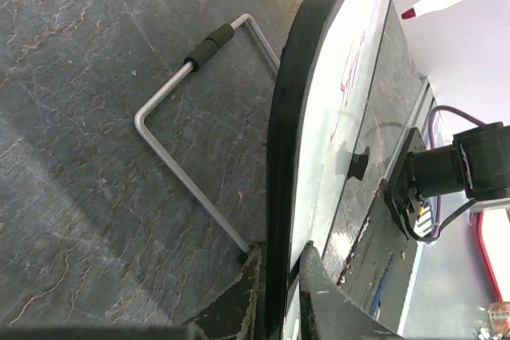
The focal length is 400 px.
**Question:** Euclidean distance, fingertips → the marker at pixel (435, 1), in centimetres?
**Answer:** The fingertips are 11.4cm from the marker at pixel (435, 1).

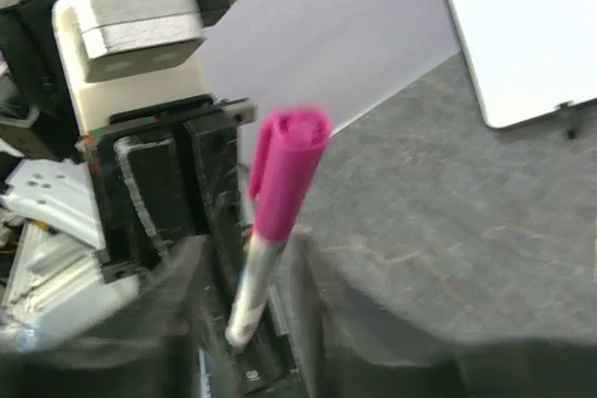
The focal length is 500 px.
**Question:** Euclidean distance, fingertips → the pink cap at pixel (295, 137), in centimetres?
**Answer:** The fingertips are 6.9cm from the pink cap at pixel (295, 137).

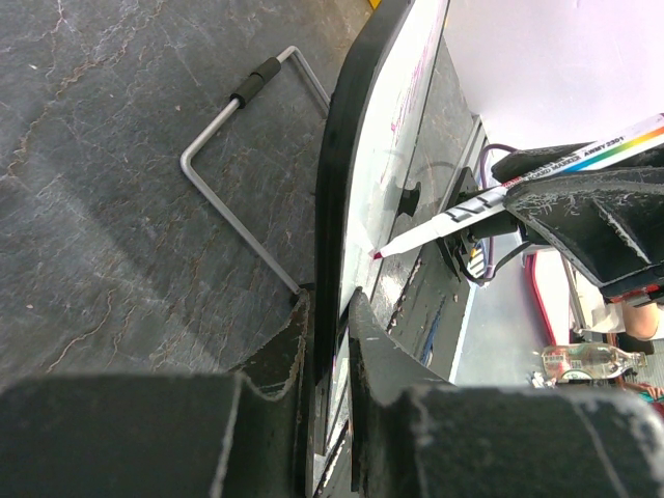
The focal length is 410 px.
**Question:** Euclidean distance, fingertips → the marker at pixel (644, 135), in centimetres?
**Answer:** The fingertips are 13.6cm from the marker at pixel (644, 135).

